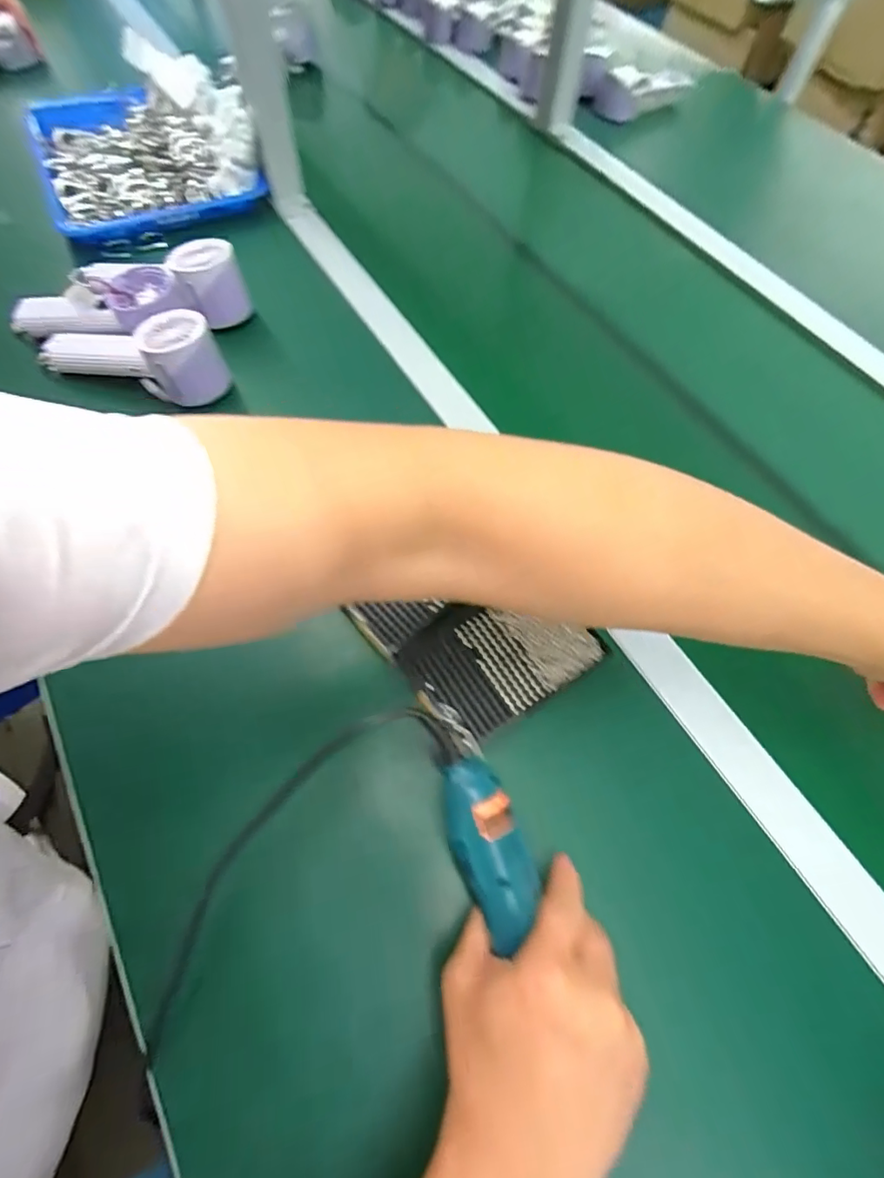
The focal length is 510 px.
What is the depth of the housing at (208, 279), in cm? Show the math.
Opposite edges: (187, 242), (247, 322)
Real size ≈ 10.4 cm
Size in the image = √((247 - 187)² + (322 - 242)²) = 100 px
Depth = focal length · real size / size in the image = 510 · 10.4 / 100 = 53.0 cm
